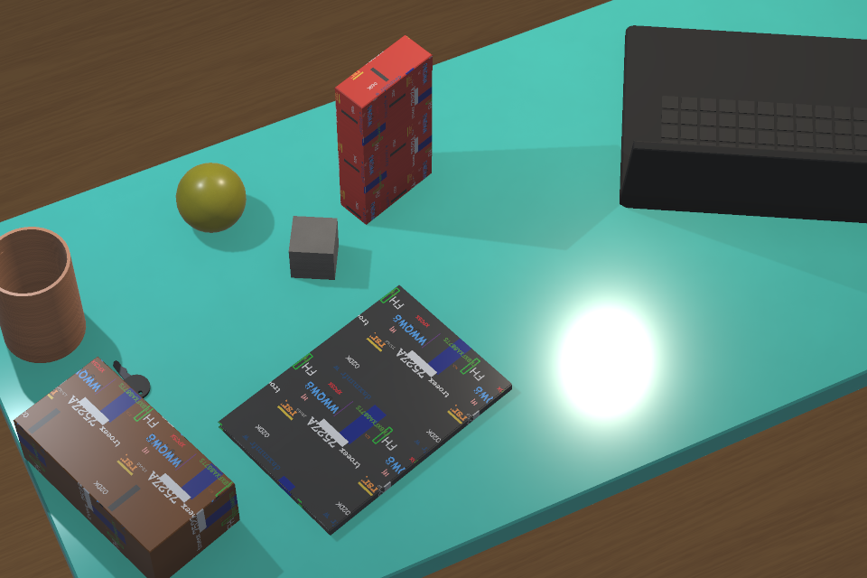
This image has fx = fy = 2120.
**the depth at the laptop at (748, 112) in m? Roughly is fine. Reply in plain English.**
2.1 m or so.

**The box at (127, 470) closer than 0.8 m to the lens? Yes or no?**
no

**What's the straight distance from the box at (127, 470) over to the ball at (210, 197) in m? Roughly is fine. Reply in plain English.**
Roughly 0.3 m.

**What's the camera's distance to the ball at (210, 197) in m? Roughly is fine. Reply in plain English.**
Roughly 2.0 m.

